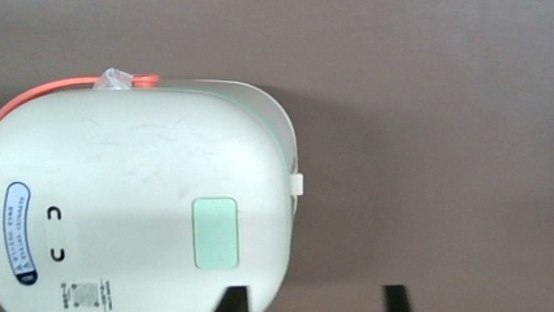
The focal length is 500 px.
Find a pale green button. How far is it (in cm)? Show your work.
Location: (213, 215)
Endpoints: (214, 197), (216, 269)
Apparent size = sqrt((216 - 214)**2 + (269 - 197)**2) = 72 px
Actual size ~ 4.4 cm
Distance from the camera = focal length * actual size / apparent size = 500 * 4.4 / 72 = 30.6 cm
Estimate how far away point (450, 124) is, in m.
0.474
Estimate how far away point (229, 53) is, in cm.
45.9
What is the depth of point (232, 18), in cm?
45.4
